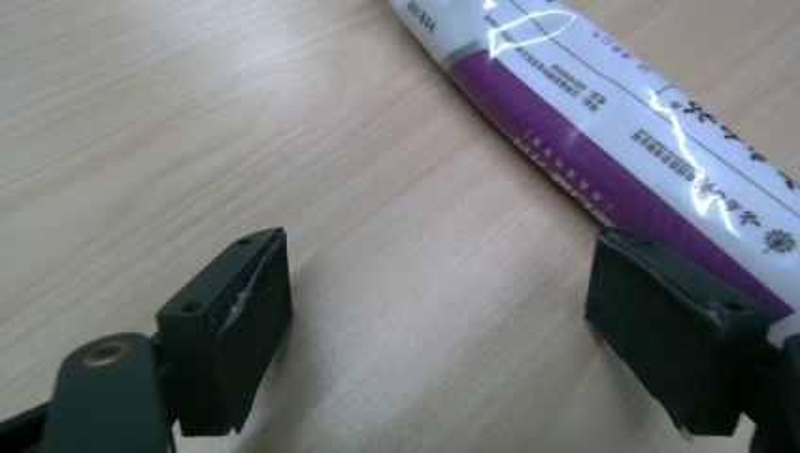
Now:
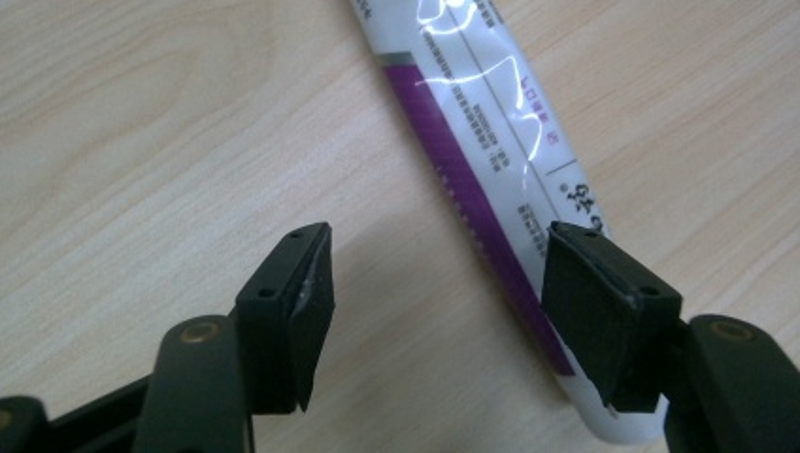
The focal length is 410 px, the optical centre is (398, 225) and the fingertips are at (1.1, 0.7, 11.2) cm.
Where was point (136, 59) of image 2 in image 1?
[220, 101]
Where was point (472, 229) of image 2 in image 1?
[582, 181]
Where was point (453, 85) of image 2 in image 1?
[521, 51]
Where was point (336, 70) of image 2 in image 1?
[407, 88]
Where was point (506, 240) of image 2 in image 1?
[630, 175]
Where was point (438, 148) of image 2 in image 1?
[522, 112]
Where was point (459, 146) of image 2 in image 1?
[546, 101]
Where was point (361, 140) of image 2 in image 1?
[435, 140]
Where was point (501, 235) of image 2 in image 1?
[624, 173]
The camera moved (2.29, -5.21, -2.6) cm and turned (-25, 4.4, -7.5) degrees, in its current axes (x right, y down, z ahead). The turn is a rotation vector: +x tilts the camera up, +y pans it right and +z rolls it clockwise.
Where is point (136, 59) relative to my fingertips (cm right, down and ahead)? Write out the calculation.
Match in image 1: (220, 101)
Lens distortion: small
With the camera's turn undone = (220, 101) rotated by (25, -4.4, 7.5) degrees = (156, -192)
Parallax in y = -192 - 59 = -251 px
Pixels from centre = -192 - 225 = -417 px
Depth = (focal length * move down - pixels from centre * move ahead) / parallax = (410 * (-5.21) - (-417) * (-2.6)) / (-251) = (-2136.1 - 1084.2) / (-251) = -3220.3 / (-251) = 12.8 cm
Right of the camera: about -8.3 cm
Down from the camera: about -5.3 cm
Offset = (right, down, depth) - fingertips = (-8.3, -5.3, 12.8) - (1.1, 0.7, 11.2) = (-9.4, -6.0, 1.6) cm
Between the fingers? no
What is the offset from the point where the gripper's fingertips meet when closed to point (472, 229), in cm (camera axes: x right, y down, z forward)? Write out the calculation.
Match in image 1: (582, 181)
Lens distortion: small
With the camera's turn undone = (582, 181) rotated by (25, -4.4, 7.5) degrees = (585, 11)
Parallax in y = 11 - 229 = -218 px
Pixels from centre = 11 - 225 = -214 px
Depth = (focal length * move down - pixels from centre * move ahead) / parallax = (410 * (-5.21) - (-214) * (-2.6)) / (-218) = (-2136.1 - 556.4) / (-218) = -2692.5 / (-218) = 12.4 cm
Right of the camera = (x - centre x) * depth / focal length = (472 - 398) * 12.4 / 410 = 2.2 cm
Down from the camera = (y - centre y) * depth / focal length = (229 - 225) * 12.4 / 410 = 0.1 cm
Offset = (right, down, depth) - fingertips = (2.2, 0.1, 12.4) - (1.1, 0.7, 11.2) = (1.1, -0.6, 1.2) cm
Between the fingers? maybe
